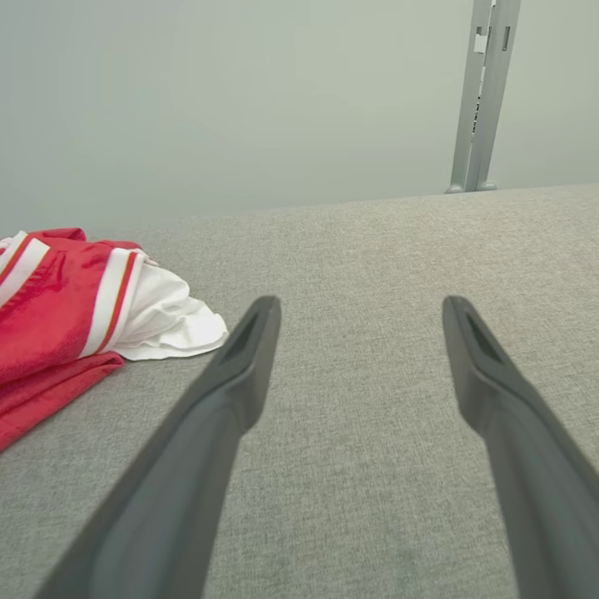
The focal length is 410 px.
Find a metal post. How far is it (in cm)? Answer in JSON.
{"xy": [481, 101], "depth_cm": 69.9}
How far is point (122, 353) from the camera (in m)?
0.23
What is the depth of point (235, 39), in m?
0.58
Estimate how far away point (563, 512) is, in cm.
5.6
